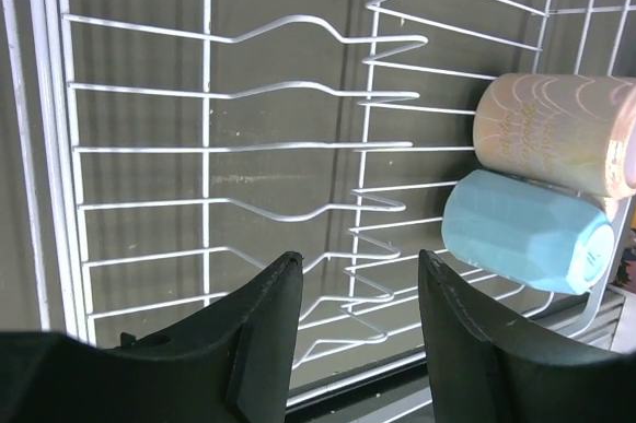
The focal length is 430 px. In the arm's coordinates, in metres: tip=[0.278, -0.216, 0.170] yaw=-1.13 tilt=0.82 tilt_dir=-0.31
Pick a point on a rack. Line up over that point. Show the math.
Rack: at (209, 152)
Spot straight below the gripper: (217, 179)
Error right in the image ≈ -0.004 m
Error up in the image ≈ 0.017 m
Image right, in the arm's axes = (cos(yaw), sin(yaw)) = (cos(-1.13), sin(-1.13)) = (0.427, -0.904)
Image up, in the arm's axes = (-sin(yaw), cos(yaw)) = (0.904, 0.427)
Move = error right × image right + error up × image up = -0.004 × (0.427, -0.904) + 0.017 × (0.904, 0.427) = (0.014, 0.011) m
Goal = tip + move = (0.278, -0.216) + (0.014, 0.011) = (0.292, -0.205) m
Distance to move = √(0.014² + 0.011²) = 0.018 m
Lined up already (within 0.02 m)? 0.018 < 0.02, so yes
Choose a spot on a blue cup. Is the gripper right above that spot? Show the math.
Blue cup: at (525, 230)
Spot straight below the gripper: (217, 179)
Error right in the image ≈ 0.184 m
Error up in the image ≈ -0.046 m
Image right, in the arm's axes = (cos(yaw), sin(yaw)) = (cos(-1.13), sin(-1.13)) = (0.427, -0.904)
Image up, in the arm's axes = (-sin(yaw), cos(yaw)) = (0.904, 0.427)
Move = error right × image right + error up × image up = 0.184 × (0.427, -0.904) + (-0.046) × (0.904, 0.427) = (0.037, -0.186) m
Goal = tip + move = (0.278, -0.216) + (0.037, -0.186) = (0.315, -0.402) m
Distance to move = √(0.037² + (-0.186)²) = 0.190 m
Lined up (within 0.02 m)? 0.190 ≥ 0.02, so no
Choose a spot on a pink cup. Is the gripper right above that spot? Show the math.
Pink cup: at (569, 134)
Spot straight below the gripper: (217, 179)
Error right in the image ≈ 0.208 m
Error up in the image ≈ 0.021 m
Image right, in the arm's axes = (cos(yaw), sin(yaw)) = (cos(-1.13), sin(-1.13)) = (0.427, -0.904)
Image up, in the arm's axes = (-sin(yaw), cos(yaw)) = (0.904, 0.427)
Move = error right × image right + error up × image up = 0.208 × (0.427, -0.904) + 0.021 × (0.904, 0.427) = (0.108, -0.179) m
Goal = tip + move = (0.278, -0.216) + (0.108, -0.179) = (0.386, -0.395) m
Distance to move = √(0.108² + (-0.179)²) = 0.209 m
Lined up (within 0.02 m)? 0.209 ≥ 0.02, so no
